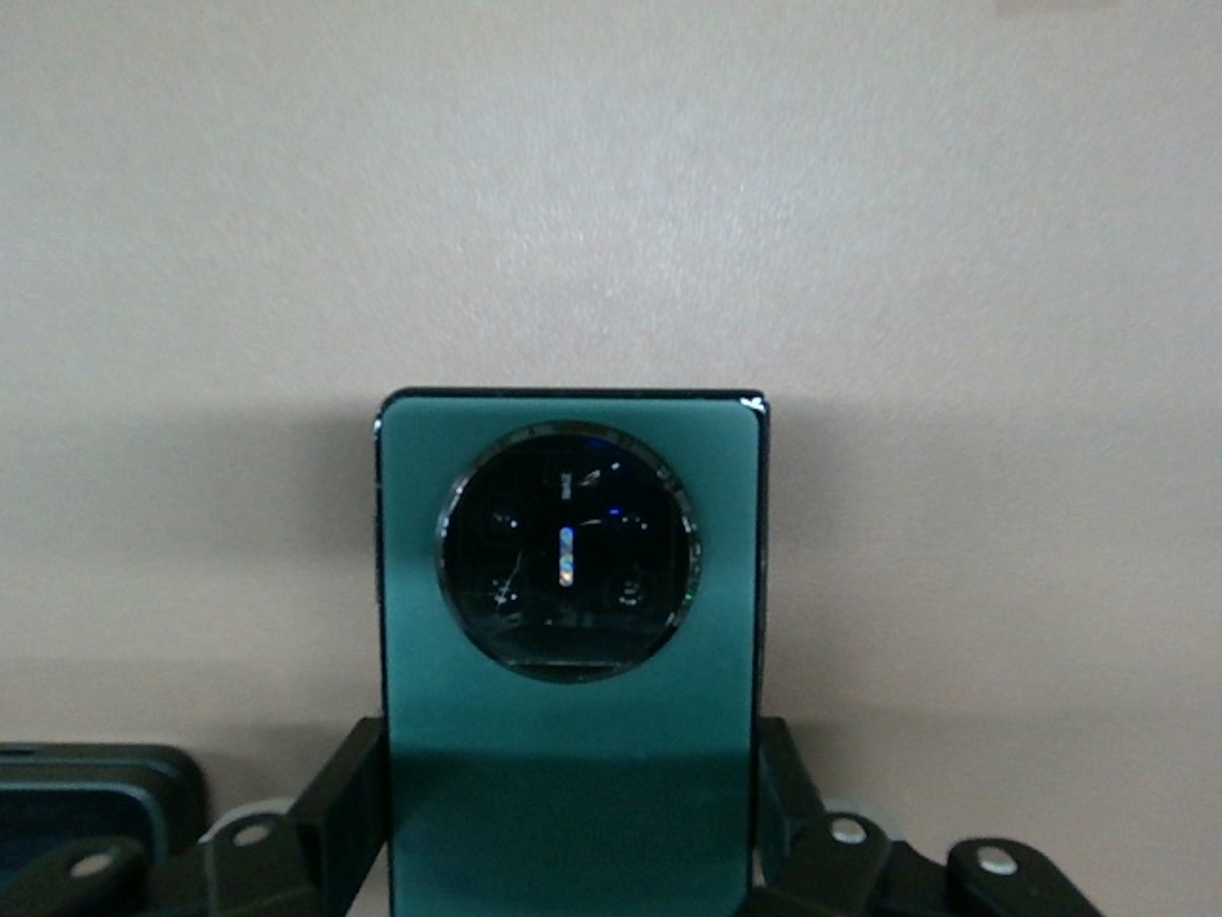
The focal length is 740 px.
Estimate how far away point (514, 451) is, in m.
0.13
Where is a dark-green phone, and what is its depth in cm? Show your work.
Pixel: (569, 631)
Endpoints: (384, 653), (760, 653)
Apparent span = 760 - 384 = 376 px
Physical span: about 6.9 cm
Distance = focal length * physical span / apparent span = 740 * 6.9 / 376 = 13.6 cm
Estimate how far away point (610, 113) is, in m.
0.14
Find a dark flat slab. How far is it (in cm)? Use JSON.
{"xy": [86, 793], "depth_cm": 14.3}
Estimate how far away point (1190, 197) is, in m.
0.14
